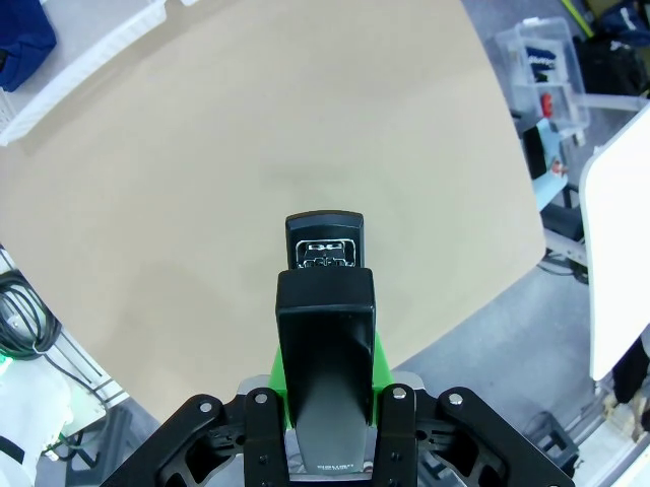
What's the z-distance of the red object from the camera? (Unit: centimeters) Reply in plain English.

The depth of the red object is 137.4 cm.

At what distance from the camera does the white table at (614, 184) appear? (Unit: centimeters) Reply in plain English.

From the viewpoint of this photo, the white table at (614, 184) is 49.6 cm away.

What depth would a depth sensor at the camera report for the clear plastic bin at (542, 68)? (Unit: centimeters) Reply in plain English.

The clear plastic bin at (542, 68) is at a depth of 130.1 cm.

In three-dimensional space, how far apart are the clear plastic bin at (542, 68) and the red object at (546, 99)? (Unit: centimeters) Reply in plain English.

Measured point to point, the clear plastic bin at (542, 68) and the red object at (546, 99) are 15.0 cm apart.

